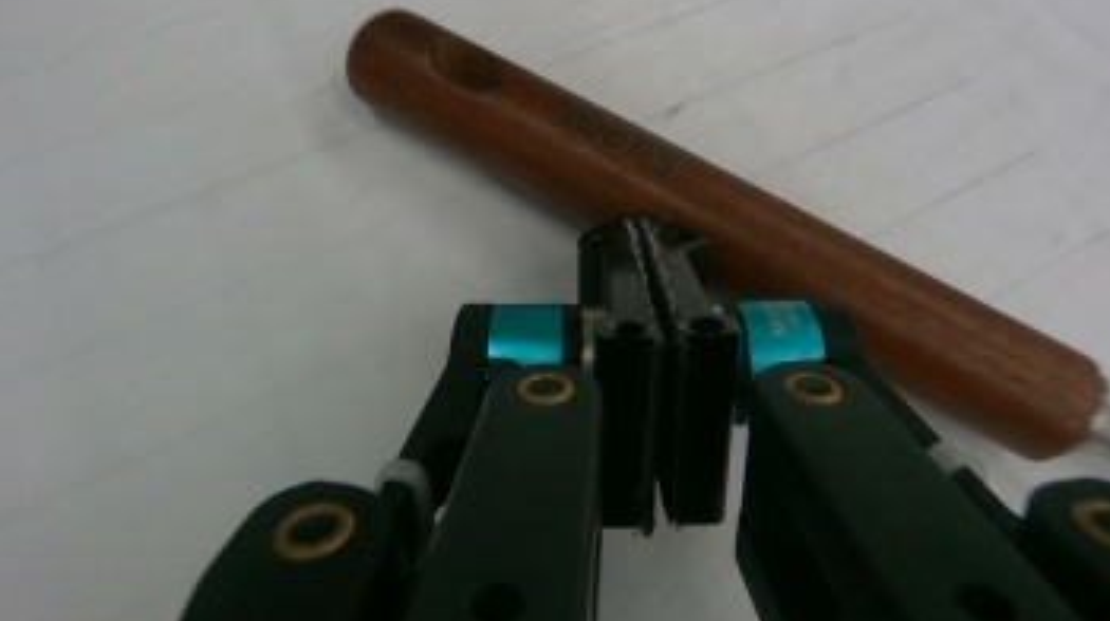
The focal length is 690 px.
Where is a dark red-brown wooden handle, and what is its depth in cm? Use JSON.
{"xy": [718, 232], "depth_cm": 11.7}
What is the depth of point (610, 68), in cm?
16.7
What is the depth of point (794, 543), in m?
0.067
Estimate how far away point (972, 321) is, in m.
0.124
